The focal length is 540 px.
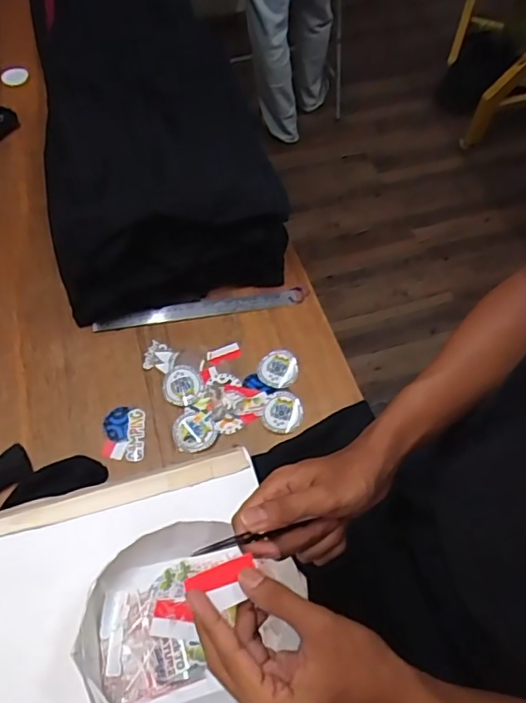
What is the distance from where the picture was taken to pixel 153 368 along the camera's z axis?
0.819m

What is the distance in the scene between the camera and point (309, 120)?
2350 millimetres

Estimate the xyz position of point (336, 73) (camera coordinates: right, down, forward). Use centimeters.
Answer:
(31.3, -117.8, 231.3)

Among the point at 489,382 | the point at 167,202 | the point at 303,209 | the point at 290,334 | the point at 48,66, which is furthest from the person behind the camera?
the point at 303,209

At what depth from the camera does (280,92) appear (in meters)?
2.082

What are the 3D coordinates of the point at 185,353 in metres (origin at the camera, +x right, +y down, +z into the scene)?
(-0.119, 0.003, 0.836)

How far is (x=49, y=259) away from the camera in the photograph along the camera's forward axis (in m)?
0.918

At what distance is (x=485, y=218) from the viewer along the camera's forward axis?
6.911ft

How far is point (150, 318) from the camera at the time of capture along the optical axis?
86.6 centimetres

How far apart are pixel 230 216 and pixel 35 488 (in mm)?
460

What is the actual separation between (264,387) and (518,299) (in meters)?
0.419

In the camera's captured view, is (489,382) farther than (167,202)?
No

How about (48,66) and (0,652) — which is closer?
(0,652)

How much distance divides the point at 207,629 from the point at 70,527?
0.819 feet

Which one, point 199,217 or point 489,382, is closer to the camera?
point 489,382

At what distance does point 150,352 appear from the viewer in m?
0.828

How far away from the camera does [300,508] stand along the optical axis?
0.392 metres

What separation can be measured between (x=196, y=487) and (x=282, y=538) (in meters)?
0.181

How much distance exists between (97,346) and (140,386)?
0.101m

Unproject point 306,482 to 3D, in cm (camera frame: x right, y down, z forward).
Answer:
(3.4, 10.1, 41.0)

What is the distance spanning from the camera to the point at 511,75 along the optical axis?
212.0cm

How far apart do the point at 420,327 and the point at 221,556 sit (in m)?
1.449

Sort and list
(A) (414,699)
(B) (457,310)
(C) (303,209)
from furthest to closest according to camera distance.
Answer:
(C) (303,209), (B) (457,310), (A) (414,699)
